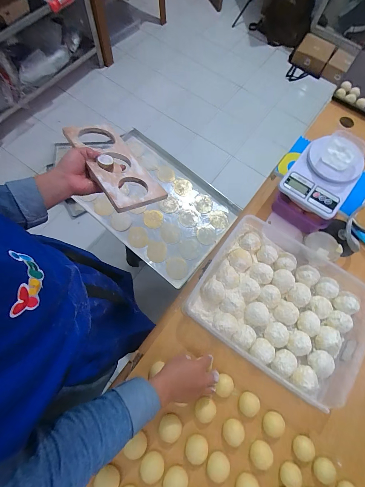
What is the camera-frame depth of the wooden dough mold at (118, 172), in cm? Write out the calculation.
Opposite edges: (62, 129), (166, 198)
Real span parallel to the image plane ≈ 26.3 cm
Span in pixels = √((166 - 62)² + (198 - 129)²) = 125 px
Focal length ≈ 240 px
Distance = focal length × real span / span in pixels = 240 × 26.3 / 125 = 50.5 cm
